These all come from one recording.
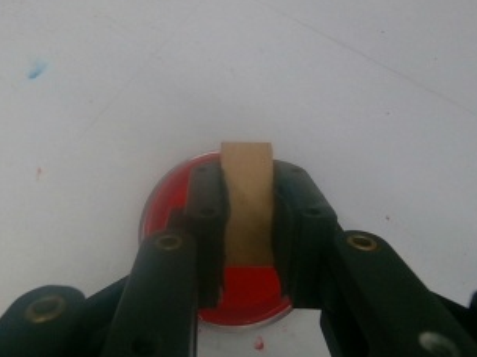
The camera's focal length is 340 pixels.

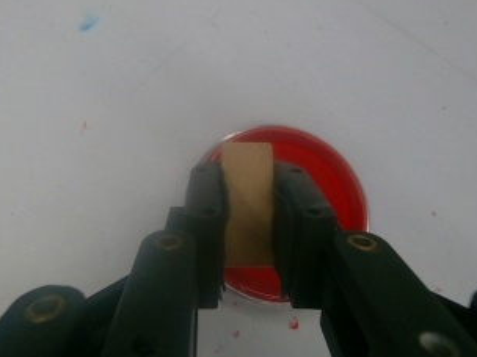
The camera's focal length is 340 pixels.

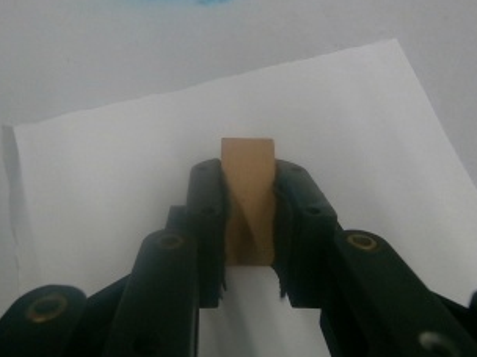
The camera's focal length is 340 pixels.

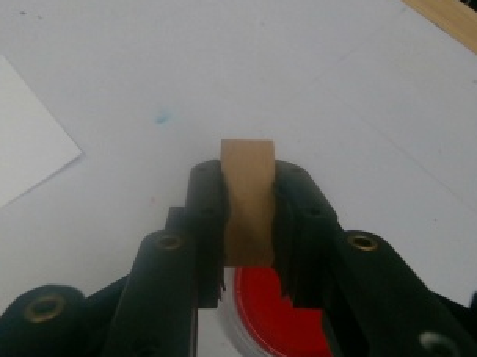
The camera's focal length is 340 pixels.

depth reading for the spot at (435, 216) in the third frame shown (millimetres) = 120
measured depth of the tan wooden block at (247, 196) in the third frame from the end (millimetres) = 98
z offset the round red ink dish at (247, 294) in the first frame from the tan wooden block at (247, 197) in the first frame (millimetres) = 40
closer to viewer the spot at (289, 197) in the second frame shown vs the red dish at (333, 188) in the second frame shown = spot at (289, 197) in the second frame shown
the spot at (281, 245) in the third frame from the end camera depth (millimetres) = 88
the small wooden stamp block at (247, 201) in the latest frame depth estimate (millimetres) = 106
